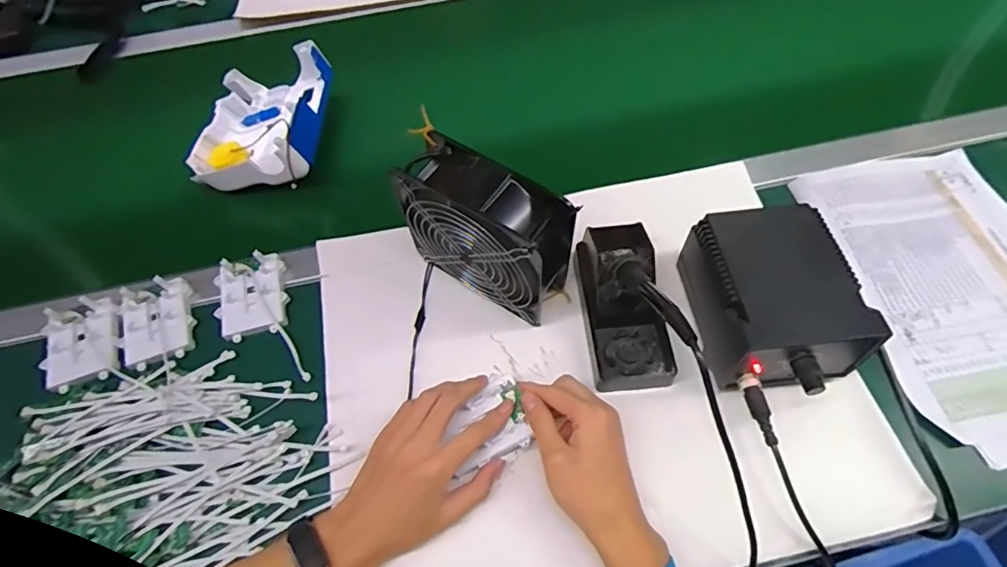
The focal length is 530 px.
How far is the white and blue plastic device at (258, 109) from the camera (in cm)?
64.5
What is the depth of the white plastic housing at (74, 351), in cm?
50.0
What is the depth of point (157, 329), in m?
0.52
